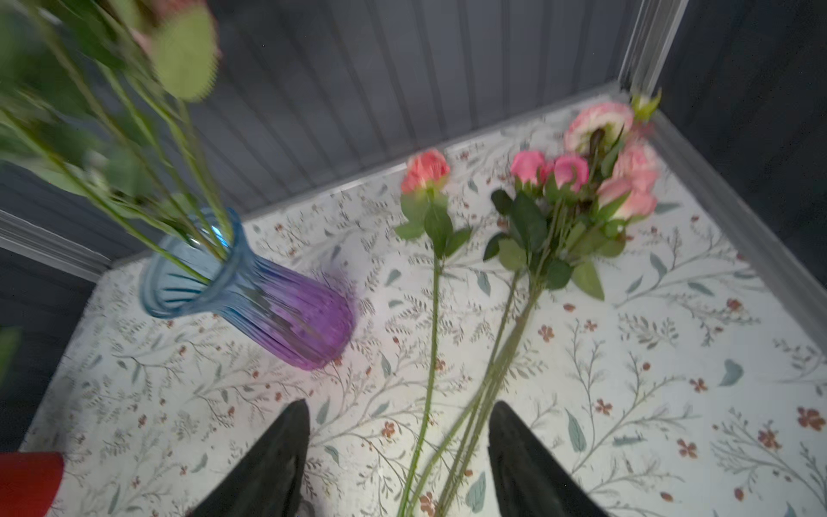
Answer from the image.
<question>Would you agree or disagree that, from the camera's view, the blue-to-purple vase is not on the gripper's left?
1: agree
2: disagree</question>
<answer>2</answer>
<question>If I flick the blue-to-purple vase sideways toward whichever left-or-right border of the image is closest, does it go left or right?
1: right
2: left</question>
<answer>2</answer>
<question>Is the sign of range_to(the blue-to-purple vase) minus range_to(the deep pink rose at (429, 167)) negative or positive?
1: negative
2: positive</question>
<answer>1</answer>
